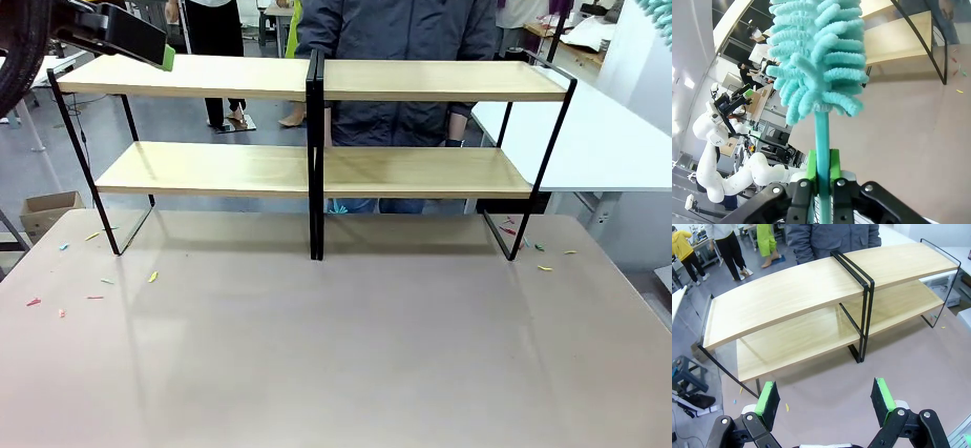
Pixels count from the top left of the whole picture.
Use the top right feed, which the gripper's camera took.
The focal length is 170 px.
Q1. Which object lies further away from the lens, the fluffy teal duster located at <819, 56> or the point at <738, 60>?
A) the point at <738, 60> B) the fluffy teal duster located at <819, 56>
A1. A

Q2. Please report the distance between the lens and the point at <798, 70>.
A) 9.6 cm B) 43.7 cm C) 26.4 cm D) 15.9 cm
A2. A

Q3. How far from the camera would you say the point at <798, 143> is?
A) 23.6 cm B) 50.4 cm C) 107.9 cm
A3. C

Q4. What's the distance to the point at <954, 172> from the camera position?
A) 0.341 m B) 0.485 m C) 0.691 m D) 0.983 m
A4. A

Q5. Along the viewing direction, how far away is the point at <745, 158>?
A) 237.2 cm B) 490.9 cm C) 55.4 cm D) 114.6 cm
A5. A

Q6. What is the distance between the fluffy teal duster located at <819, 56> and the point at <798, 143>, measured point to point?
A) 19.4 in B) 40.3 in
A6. B

